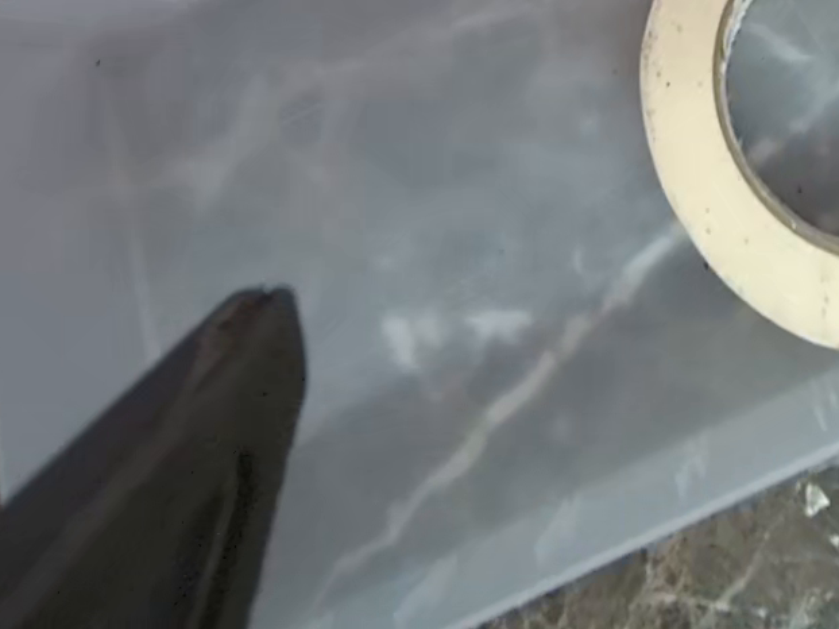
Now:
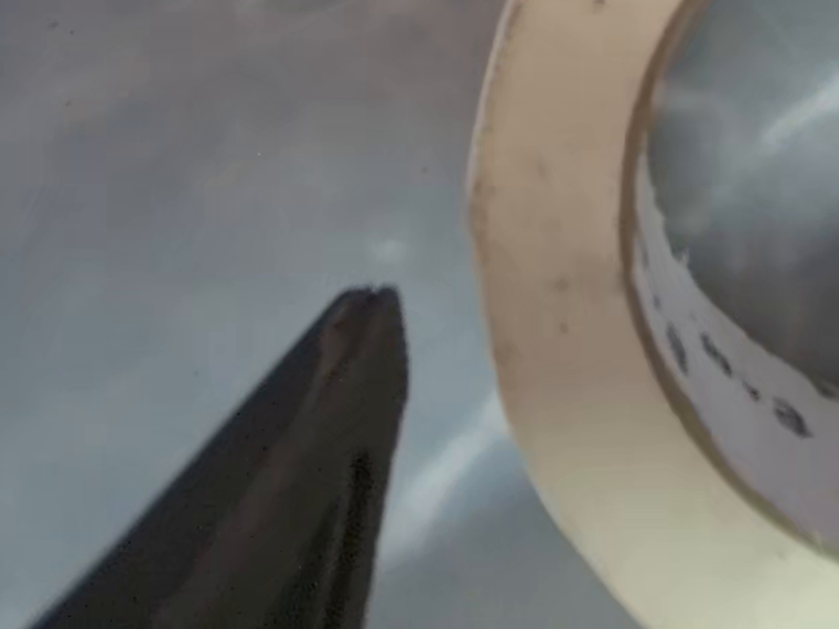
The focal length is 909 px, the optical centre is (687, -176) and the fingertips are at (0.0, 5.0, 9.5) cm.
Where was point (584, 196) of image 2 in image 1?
[698, 42]
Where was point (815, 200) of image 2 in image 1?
out of view
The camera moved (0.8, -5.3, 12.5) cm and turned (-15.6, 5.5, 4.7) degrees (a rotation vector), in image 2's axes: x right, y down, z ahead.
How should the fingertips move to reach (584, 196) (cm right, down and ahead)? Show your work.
In image 1: (698, 42)
Lens distortion: small
Corrected for the turn = (698, 42) rotated by (15.6, -5.5, -4.7) degrees = (618, -207)
Disparity in y = -207 - 196 = -403 px
Pixels from centre = -207 - (-176) = -31 px
Depth = (focal length · move down - pixels from centre · move ahead) / disparity = (909 · (-5.3) - (-31) · 12.5) / (-403) = (-4817.7 - (-387.5)) / (-403) = -4430.2 / (-403) = 11.0 cm
Right of the camera ≈ -1.2 cm
Down from the camera ≈ 4.2 cm
Offset = (right, down, depth) - fingertips = (-1.2, 4.2, 11.0) - (0.0, 5.0, 9.5) = (-1.2, -0.8, 1.5) cm
Is that point where the fingertips would close? no
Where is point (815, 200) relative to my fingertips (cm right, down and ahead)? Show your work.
In image 1: out of view, so can't triangulate
Estimated depth ≈ 14.1 cm
Right of the camera ≈ 2.0 cm
Down from the camera ≈ 5.5 cm
Offset = (right, down, depth) - fingertips = (2.0, 5.5, 14.1) - (0.0, 5.0, 9.5) = (2.0, 0.5, 4.6) cm
Is that point where the fingertips would close? no
